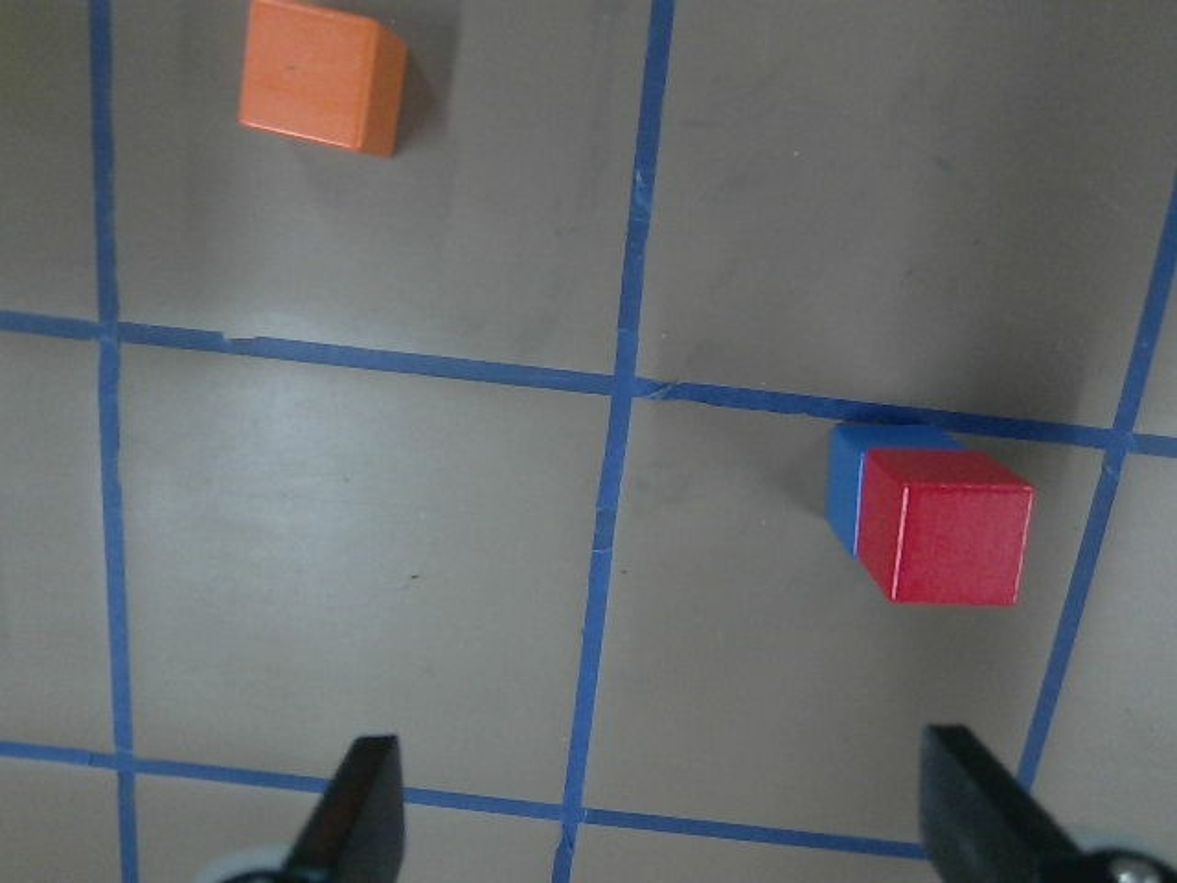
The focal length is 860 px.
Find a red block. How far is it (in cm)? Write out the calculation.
Pixel: (946, 514)
Endpoints: (861, 524), (1027, 530)
Apparent size = √((1027 − 861)² + (530 − 524)²) = 166 px
Real size ≈ 6.2 cm
Distance = focal length × real size / apparent size = 860 × 6.2 / 166 = 32.1 cm
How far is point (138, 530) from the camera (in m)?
0.430
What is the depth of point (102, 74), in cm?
37.5
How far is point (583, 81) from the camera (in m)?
0.371
